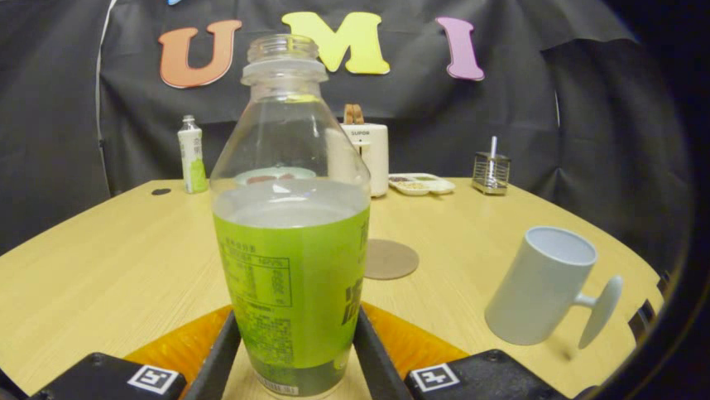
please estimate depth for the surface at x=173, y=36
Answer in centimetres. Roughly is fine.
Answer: 59 cm from the camera.
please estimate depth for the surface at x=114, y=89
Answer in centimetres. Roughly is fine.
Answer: 56 cm from the camera.
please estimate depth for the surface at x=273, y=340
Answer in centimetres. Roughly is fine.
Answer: 10 cm from the camera.
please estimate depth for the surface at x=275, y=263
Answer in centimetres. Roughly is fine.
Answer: 9 cm from the camera.
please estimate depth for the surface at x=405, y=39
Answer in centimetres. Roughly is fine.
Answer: 73 cm from the camera.
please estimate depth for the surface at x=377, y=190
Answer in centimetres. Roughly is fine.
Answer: 53 cm from the camera.
